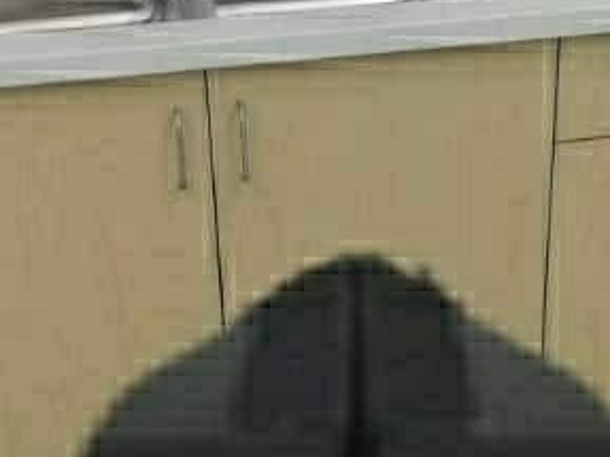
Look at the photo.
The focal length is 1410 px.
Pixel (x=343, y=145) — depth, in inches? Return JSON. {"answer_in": 67.0}
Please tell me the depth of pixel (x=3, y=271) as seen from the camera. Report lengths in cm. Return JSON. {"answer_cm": 171.0}
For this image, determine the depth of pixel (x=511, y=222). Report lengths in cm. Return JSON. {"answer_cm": 178.4}
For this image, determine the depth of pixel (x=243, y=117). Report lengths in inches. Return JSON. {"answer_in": 65.4}
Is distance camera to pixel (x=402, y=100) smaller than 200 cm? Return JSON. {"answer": true}
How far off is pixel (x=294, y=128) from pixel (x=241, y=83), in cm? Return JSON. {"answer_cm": 8.7}
